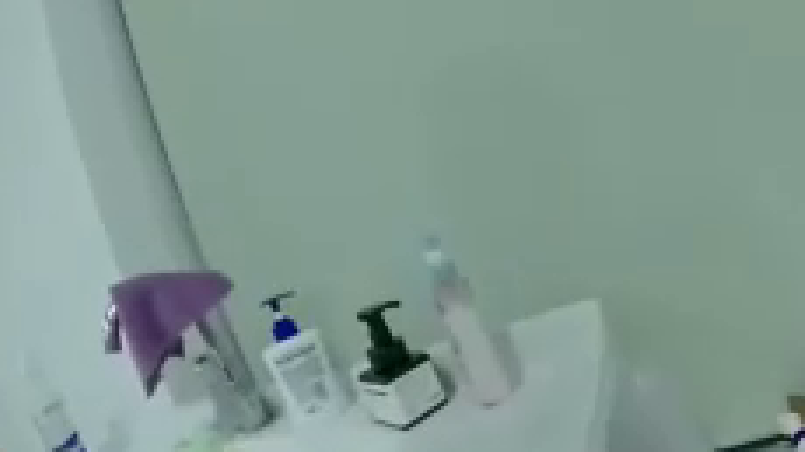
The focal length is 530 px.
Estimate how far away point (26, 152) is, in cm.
91.7
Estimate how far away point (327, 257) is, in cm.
89.8
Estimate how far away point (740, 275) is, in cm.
68.8
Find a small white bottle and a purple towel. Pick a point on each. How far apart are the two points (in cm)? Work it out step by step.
Small white bottle: pixel (302, 366), depth ~ 62.2 cm
Purple towel: pixel (155, 310), depth ~ 63.2 cm
Difference across the image ~ 21.4 cm
Depth difference = 63.2 - 62.2 = 1.0 cm
Straight-line distance = sqrt(difference across the image**2 + depth difference**2) = sqrt(21.4**2 + 1.0**2) = 21.4 cm
